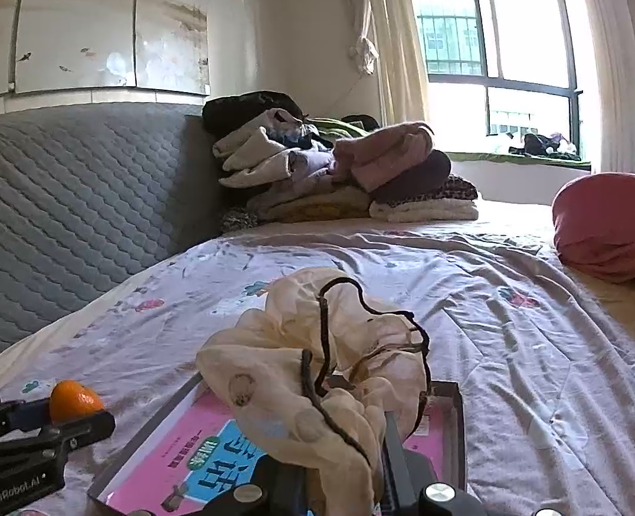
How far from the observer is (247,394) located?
0.319ft

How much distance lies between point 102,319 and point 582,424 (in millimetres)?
829

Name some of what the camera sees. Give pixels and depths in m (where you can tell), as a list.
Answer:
- tray (458, 437): 0.273 m
- dark cord (307, 375)

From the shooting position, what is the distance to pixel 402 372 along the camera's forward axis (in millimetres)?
123

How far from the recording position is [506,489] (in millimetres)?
220

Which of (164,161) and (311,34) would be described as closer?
(164,161)

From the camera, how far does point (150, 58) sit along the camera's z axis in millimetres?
1363

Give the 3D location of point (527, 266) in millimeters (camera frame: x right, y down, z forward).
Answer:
(421, 1, 646)

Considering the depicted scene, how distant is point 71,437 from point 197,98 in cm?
196.0

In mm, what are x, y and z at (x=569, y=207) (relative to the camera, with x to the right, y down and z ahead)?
(585, -150, 705)

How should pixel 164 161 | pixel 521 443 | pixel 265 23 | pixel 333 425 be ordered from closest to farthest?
pixel 333 425 < pixel 521 443 < pixel 164 161 < pixel 265 23

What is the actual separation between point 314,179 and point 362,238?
53.4 cm

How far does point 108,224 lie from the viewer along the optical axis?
3.125 feet

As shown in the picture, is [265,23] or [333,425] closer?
[333,425]

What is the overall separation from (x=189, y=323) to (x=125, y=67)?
1279 millimetres

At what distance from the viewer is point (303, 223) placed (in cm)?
130.5

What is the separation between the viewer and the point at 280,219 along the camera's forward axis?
1412 mm

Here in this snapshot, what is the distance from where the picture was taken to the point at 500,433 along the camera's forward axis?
0.941 feet
